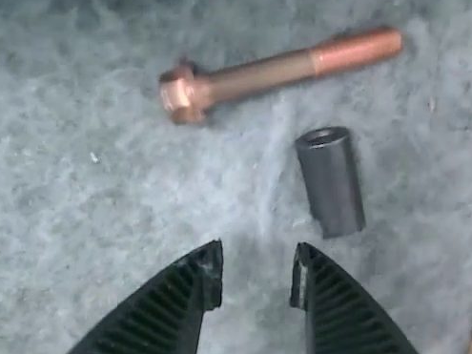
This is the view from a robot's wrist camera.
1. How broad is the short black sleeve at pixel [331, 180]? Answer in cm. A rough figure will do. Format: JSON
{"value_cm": 2}
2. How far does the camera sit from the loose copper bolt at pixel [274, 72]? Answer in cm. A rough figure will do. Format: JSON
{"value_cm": 13}
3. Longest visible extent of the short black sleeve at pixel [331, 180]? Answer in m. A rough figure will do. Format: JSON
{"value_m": 0.04}
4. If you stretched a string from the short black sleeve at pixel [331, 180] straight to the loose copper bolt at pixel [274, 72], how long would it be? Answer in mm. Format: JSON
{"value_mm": 40}
